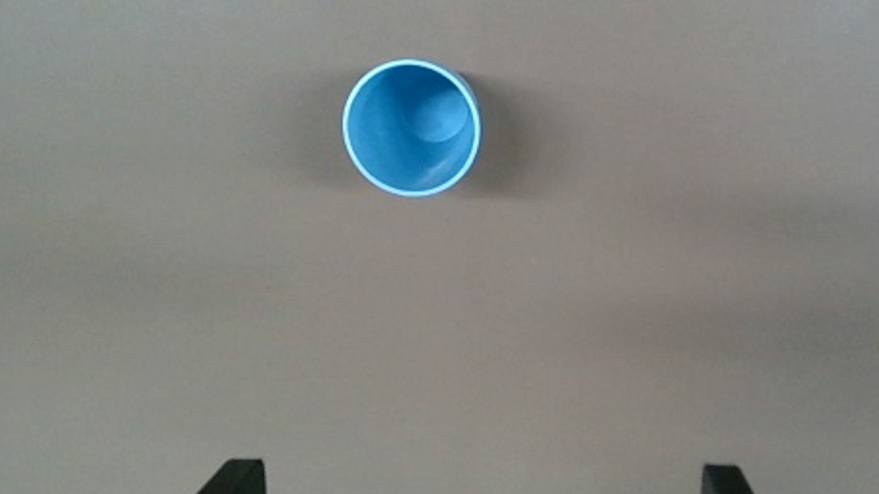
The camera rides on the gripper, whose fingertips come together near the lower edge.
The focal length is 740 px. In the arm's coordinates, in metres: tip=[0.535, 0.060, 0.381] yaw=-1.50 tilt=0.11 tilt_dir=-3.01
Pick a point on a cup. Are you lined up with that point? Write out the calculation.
Cup: at (412, 129)
Going straight down, the gripper lands at: (514, 173)
Gap right in the picture ≈ -0.072 m
Gap up in the picture ≈ 0.034 m
Picture right, in the arm's axes = (cos(yaw), sin(yaw)) = (cos(-1.50), sin(-1.50)) = (0.071, -0.997)
Picture up, in the arm's axes = (-sin(yaw), cos(yaw)) = (0.997, 0.071)
Move = gap right * picture right + gap up * picture up = -0.072 * (0.071, -0.997) + 0.034 * (0.997, 0.071) = (0.029, 0.074) m
Target = tip + move = (0.535, 0.060) + (0.029, 0.074) = (0.564, 0.134) m
Length of the move = sqrt(0.029^2 + 0.074^2) = 0.079 m
Lined up (within 0.02 m)? 0.079 >= 0.02, so no
